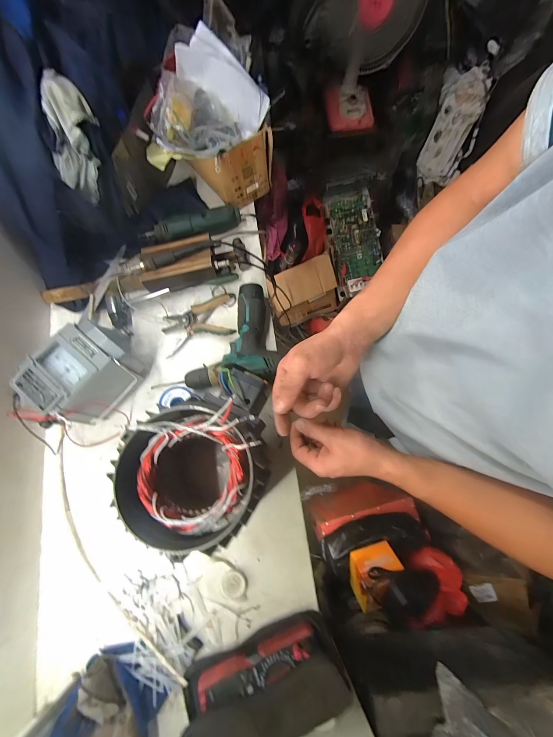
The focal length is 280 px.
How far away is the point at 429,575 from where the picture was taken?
2.133 ft

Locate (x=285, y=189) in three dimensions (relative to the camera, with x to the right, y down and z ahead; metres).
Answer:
(0.031, -0.659, 1.085)

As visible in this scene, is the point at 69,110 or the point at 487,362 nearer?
the point at 487,362

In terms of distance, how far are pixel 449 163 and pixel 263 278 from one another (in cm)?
144.7

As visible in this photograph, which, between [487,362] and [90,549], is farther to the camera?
[90,549]

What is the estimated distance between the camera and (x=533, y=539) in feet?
0.919

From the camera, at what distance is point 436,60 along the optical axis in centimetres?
157.5

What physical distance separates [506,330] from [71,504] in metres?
0.680

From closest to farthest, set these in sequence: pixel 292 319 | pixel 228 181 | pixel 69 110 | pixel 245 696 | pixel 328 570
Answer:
pixel 245 696 < pixel 69 110 < pixel 228 181 < pixel 328 570 < pixel 292 319

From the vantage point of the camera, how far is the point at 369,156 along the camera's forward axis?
1722 millimetres

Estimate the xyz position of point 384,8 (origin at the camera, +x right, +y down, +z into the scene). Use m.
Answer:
(0.422, -1.394, 1.179)

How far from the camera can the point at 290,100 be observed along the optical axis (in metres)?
1.483

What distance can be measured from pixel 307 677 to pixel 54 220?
816 mm

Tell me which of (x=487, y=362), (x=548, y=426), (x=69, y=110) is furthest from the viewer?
(x=69, y=110)

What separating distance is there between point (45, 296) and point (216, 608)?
680 mm

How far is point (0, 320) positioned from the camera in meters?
0.630

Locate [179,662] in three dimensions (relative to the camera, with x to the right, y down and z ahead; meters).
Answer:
(-0.152, 0.460, 0.409)

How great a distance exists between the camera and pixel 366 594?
639 millimetres

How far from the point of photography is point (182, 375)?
0.544 metres

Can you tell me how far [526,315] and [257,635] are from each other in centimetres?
55.5

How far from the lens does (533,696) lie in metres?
0.411

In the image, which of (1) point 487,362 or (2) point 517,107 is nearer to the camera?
(1) point 487,362

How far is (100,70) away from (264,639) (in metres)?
0.901
